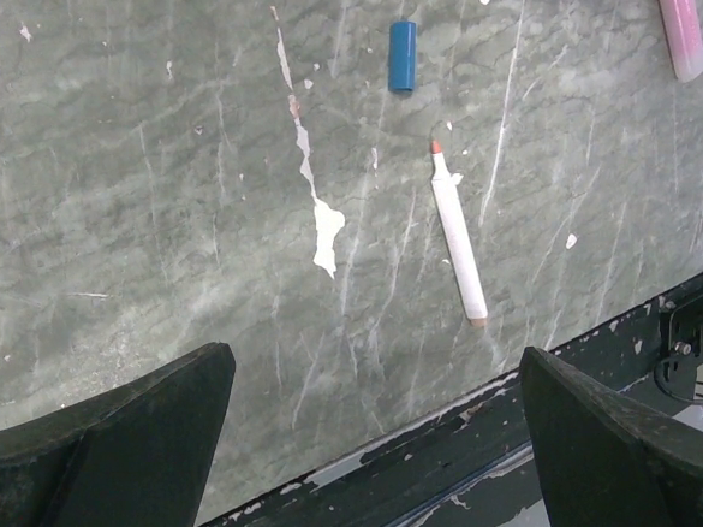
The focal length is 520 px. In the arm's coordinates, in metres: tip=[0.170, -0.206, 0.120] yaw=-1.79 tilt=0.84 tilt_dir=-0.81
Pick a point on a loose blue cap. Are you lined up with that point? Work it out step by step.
Loose blue cap: at (401, 55)
Where the gripper would land if lowered straight down: (256, 281)
Gap right in the image ≈ 0.072 m
Gap up in the image ≈ 0.105 m
Image right, in the arm's axes = (cos(yaw), sin(yaw)) = (cos(-1.79), sin(-1.79)) = (-0.217, -0.976)
Image up, in the arm's axes = (-sin(yaw), cos(yaw)) = (0.976, -0.217)
Move = gap right × image right + gap up × image up = 0.072 × (-0.217, -0.976) + 0.105 × (0.976, -0.217) = (0.087, -0.093) m
New position = tip + move = (0.170, -0.206) + (0.087, -0.093) = (0.257, -0.299) m
Distance to move = √(0.087² + (-0.093)²) = 0.127 m
Lined up (within 0.02 m)? 0.127 ≥ 0.02, so no
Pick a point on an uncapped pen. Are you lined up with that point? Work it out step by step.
Uncapped pen: at (457, 235)
Where the gripper would land if lowered straight down: (256, 281)
Gap right in the image ≈ 0.114 m
Gap up in the image ≈ 0.015 m
Image right, in the arm's axes = (cos(yaw), sin(yaw)) = (cos(-1.79), sin(-1.79)) = (-0.217, -0.976)
Image up, in the arm's axes = (-sin(yaw), cos(yaw)) = (0.976, -0.217)
Move = gap right × image right + gap up × image up = 0.114 × (-0.217, -0.976) + 0.015 × (0.976, -0.217) = (-0.010, -0.115) m
New position = tip + move = (0.170, -0.206) + (-0.010, -0.115) = (0.160, -0.321) m
Distance to move = √((-0.010)² + (-0.115)²) = 0.115 m
Lined up (within 0.02 m)? 0.115 ≥ 0.02, so no
